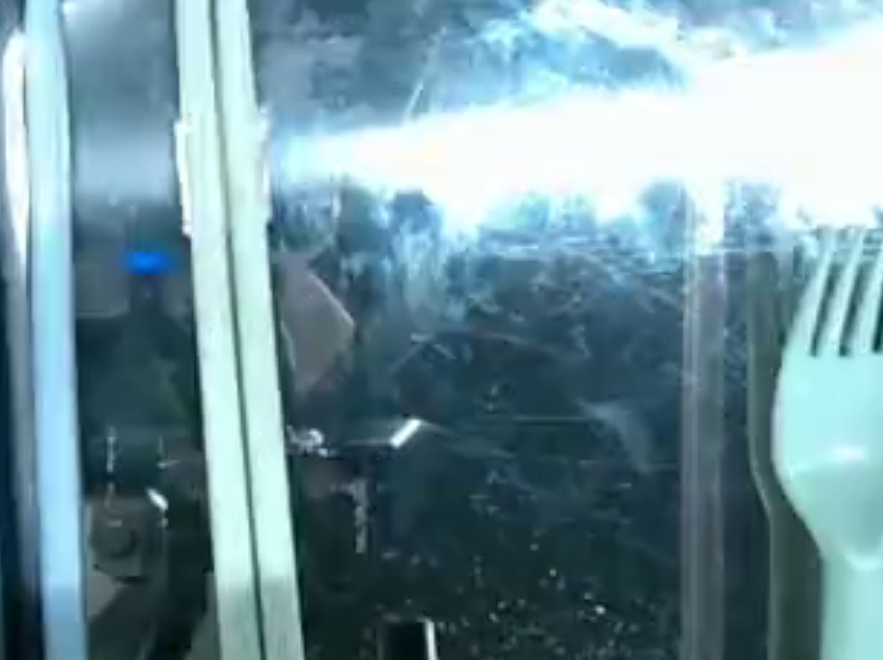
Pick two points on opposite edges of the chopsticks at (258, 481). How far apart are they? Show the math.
Real size ≈ 1.2 cm
Edges: (208, 486), (286, 479)
Size in the image = √((286 − 208)² + (486 − 479)²) = 78 px
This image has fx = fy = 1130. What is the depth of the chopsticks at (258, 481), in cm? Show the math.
Depth = focal length × real size / size in the image = 1130 × 1.2 / 78 = 17.4 cm
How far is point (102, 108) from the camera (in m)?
0.175
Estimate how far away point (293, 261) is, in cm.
18.3
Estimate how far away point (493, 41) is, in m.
0.185
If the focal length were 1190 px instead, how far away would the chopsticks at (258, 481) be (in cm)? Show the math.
Depth = focal length × real size / size in the image = 1190 × 1.2 / 78 = 18.3 cm
